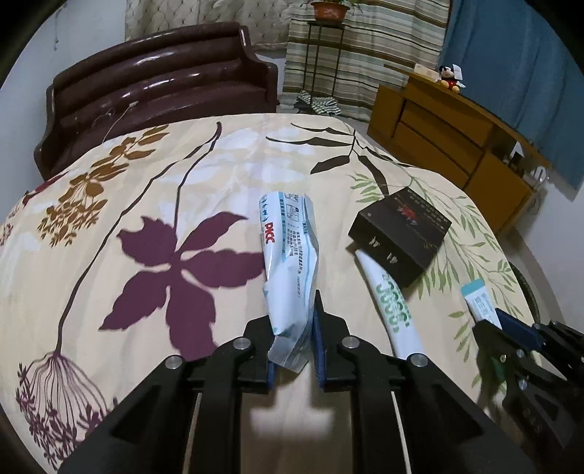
farther from camera: the surface at <300, 417> or the surface at <136, 227>?
It would be the surface at <136, 227>.
farther from camera: the surface at <469, 354> or the surface at <160, 100>?
It would be the surface at <160, 100>.
farther from camera: the surface at <223, 233> or the surface at <297, 240>?
It would be the surface at <223, 233>.
From this vantage point, how far off is the surface at <452, 362>?
The depth is 10.8 centimetres.
Can you measure the surface at <136, 227> to the surface at <223, 233>?
roughly 8.1 centimetres
The surface at <297, 240> and the surface at <452, 362>: distance?
Approximately 13.4 centimetres.
